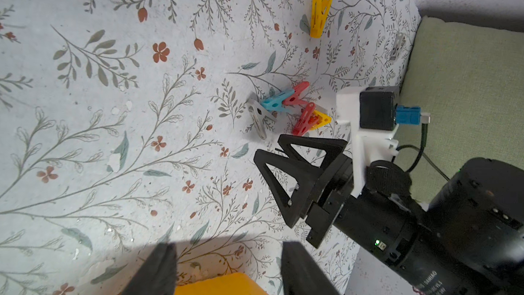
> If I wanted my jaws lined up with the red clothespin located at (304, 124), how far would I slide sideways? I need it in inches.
right by 4.0 in
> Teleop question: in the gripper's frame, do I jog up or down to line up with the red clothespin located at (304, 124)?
down
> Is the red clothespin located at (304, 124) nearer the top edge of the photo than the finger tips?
yes
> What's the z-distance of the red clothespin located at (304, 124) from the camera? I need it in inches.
14.2 in
